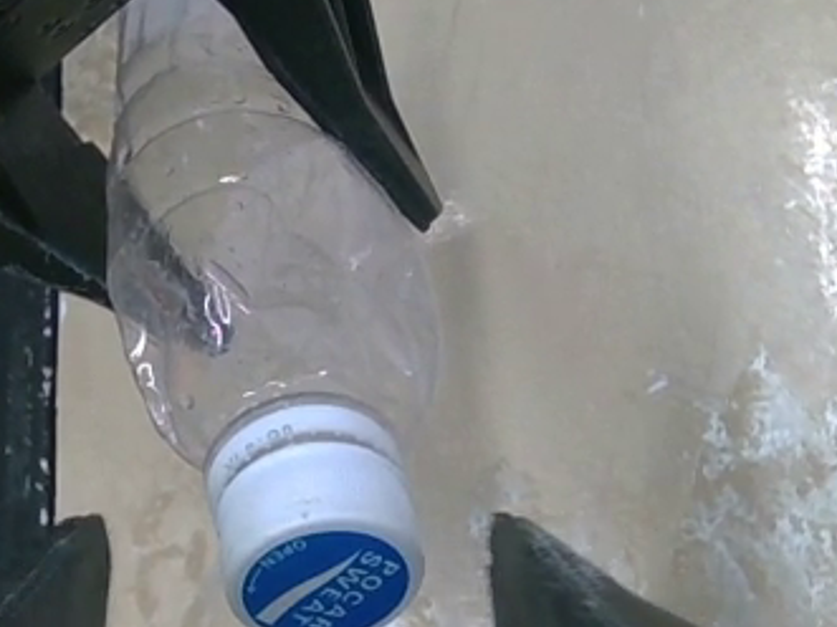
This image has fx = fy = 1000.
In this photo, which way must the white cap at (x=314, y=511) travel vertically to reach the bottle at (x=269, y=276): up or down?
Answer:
up
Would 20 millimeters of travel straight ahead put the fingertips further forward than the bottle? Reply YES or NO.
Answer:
NO
